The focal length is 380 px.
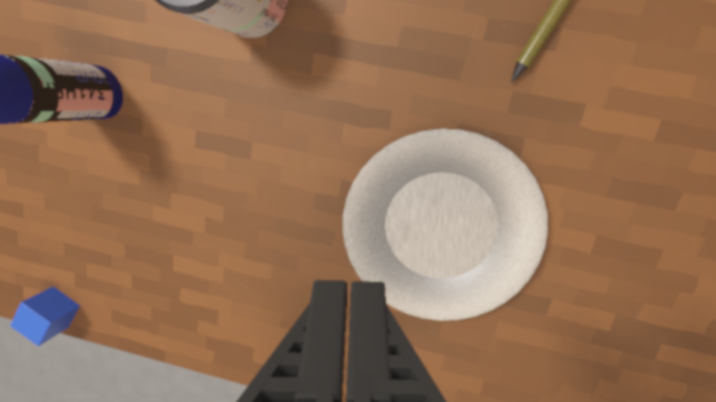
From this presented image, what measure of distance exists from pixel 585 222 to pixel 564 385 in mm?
181

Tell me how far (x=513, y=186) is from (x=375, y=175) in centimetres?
12.7

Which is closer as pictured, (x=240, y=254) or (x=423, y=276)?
(x=423, y=276)

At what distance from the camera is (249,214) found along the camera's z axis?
0.41 m

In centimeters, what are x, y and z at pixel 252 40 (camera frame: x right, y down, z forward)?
(-10.1, -15.2, 36.8)

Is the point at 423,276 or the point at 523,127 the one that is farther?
the point at 423,276

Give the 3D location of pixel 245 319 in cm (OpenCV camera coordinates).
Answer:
(-13.1, 13.8, 44.8)

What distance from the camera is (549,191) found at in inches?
14.05

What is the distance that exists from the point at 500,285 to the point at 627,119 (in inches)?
7.30

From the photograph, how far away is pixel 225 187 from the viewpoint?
411 millimetres

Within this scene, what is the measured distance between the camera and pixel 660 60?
31.7cm

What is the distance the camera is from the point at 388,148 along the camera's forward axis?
1.171 ft

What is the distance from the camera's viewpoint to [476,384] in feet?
1.38

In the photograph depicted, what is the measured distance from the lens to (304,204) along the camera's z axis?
0.40m

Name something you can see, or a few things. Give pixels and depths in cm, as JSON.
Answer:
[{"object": "marker", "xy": [549, 21], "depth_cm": 31.3}, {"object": "plate", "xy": [445, 223], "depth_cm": 37.7}, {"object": "cube", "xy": [44, 315], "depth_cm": 44.7}, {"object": "bottle", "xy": [29, 90], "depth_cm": 30.8}]

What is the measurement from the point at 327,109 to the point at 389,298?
20.0 cm

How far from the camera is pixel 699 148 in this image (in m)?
0.33
